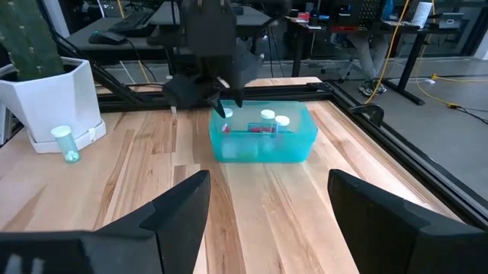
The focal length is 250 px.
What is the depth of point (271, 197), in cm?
36.6
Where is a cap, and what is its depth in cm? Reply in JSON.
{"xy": [282, 120], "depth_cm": 43.8}
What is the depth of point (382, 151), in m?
0.475
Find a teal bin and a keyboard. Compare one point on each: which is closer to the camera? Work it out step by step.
Teal bin: at (253, 138), depth ≈ 40.6 cm
Keyboard: at (133, 27), depth ≈ 95.8 cm
Compare the depths: 40.6 < 95.8
Closer to the camera: teal bin
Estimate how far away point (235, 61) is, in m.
0.348
